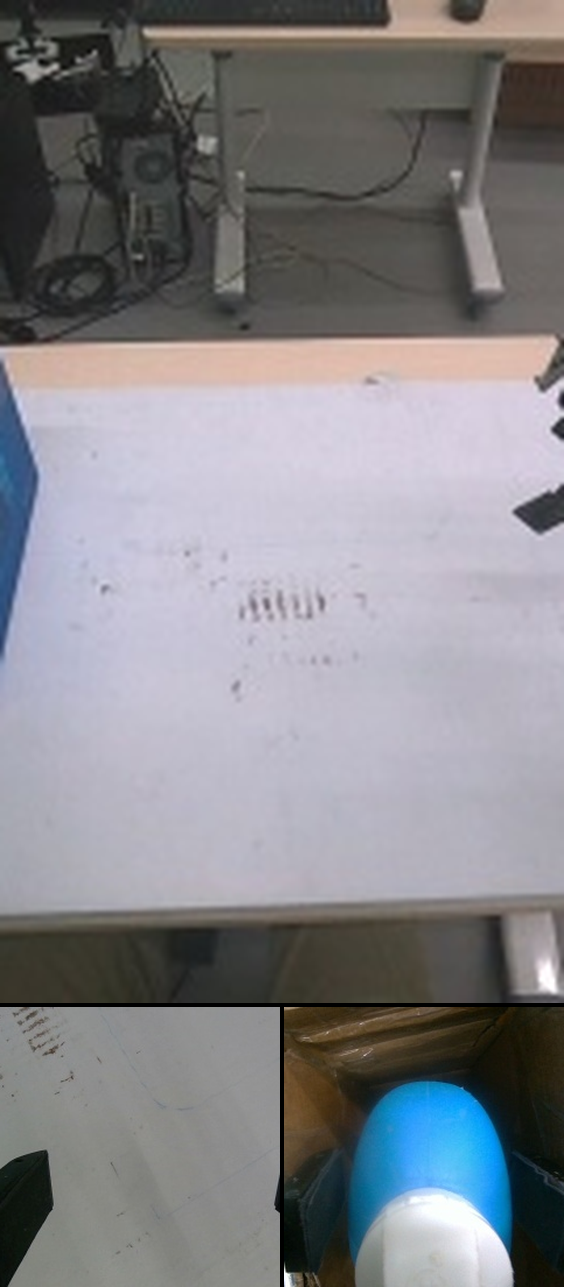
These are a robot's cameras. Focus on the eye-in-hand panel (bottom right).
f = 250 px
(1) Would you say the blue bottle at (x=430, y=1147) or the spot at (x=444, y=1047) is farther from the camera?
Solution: The spot at (x=444, y=1047)
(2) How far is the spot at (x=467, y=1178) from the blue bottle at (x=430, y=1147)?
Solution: 1.3 cm
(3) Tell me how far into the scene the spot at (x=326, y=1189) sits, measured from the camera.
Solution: 7.6 cm
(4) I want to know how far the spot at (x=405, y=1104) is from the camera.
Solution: 7.8 cm
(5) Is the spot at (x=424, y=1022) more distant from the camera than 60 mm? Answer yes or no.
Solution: Yes
